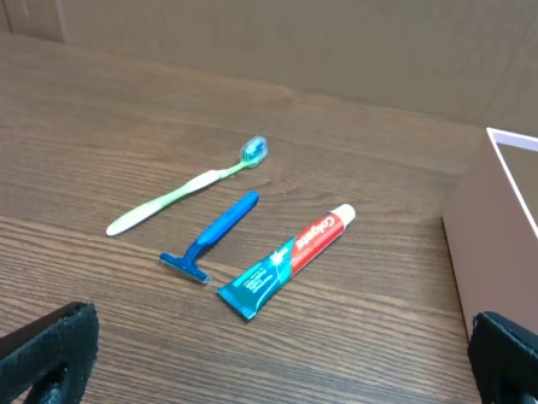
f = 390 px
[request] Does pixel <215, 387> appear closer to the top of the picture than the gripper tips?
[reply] no
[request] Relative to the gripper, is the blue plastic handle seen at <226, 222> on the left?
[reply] yes
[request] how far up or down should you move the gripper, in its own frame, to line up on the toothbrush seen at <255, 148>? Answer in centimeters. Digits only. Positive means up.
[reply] -7.3
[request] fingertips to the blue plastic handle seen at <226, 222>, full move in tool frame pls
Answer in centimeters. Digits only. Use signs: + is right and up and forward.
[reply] [-4.6, -9.7, 21.0]
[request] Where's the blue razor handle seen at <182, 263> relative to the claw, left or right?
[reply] left
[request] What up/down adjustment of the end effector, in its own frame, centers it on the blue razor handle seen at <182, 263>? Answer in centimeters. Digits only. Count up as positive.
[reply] -10.7
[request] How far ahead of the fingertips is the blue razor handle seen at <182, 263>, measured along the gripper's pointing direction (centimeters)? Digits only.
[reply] 16.8
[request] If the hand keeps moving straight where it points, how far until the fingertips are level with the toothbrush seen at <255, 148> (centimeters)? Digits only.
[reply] 32.1
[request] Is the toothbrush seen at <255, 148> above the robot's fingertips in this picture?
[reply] yes
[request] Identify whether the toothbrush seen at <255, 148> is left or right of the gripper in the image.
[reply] left
